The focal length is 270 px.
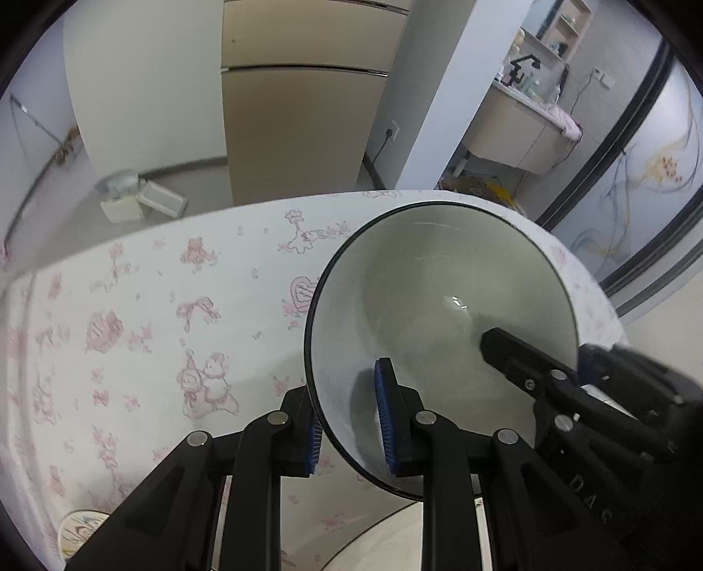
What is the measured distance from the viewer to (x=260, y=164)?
86.0cm

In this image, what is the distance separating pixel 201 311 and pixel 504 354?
0.205m

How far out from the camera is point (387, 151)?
1247mm

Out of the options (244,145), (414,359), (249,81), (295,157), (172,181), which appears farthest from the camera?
(172,181)

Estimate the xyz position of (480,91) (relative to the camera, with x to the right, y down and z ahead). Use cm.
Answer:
(53.8, -85.4, 77.9)

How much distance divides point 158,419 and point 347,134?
38.45 inches

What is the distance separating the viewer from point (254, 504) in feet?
0.142

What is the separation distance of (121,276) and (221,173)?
1.339 meters

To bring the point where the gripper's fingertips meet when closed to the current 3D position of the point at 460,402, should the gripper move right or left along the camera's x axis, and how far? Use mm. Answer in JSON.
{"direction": "right", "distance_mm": 59}

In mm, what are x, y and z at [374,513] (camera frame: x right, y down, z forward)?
(16, 153, 144)

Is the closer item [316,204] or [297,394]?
[297,394]

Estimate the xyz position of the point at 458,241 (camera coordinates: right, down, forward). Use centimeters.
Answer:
(5.1, -2.6, 12.0)

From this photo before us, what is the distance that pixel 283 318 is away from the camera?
0.201 metres

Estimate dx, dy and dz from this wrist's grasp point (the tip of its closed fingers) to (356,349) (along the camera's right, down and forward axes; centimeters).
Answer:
(0.2, -1.2, -1.5)

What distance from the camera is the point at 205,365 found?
171 millimetres

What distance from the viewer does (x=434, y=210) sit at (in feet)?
0.362

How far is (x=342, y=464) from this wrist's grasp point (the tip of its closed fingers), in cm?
8.6

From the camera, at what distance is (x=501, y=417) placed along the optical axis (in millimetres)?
109

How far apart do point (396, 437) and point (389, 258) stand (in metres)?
0.076

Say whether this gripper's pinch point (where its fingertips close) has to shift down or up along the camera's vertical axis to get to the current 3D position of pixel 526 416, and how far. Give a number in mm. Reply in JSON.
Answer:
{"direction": "down", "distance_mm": 22}

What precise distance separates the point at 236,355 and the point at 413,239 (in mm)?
145

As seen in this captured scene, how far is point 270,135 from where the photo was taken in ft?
2.500

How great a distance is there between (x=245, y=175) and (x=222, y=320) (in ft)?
2.923

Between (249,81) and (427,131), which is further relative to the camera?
(427,131)

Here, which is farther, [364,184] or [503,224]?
[364,184]

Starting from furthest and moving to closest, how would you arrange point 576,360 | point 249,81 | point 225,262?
point 249,81 → point 225,262 → point 576,360

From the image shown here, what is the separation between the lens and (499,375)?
4.77 inches
